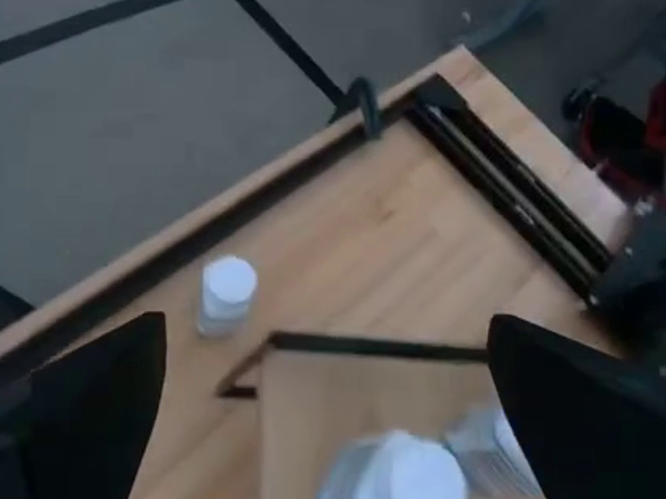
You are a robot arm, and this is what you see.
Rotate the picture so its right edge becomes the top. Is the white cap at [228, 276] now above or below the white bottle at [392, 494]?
below

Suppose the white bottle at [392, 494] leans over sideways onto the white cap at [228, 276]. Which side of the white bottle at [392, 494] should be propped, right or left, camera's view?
left

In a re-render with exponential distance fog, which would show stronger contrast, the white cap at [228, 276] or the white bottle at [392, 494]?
the white bottle

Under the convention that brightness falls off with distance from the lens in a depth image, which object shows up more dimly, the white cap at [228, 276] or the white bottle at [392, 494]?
the white cap

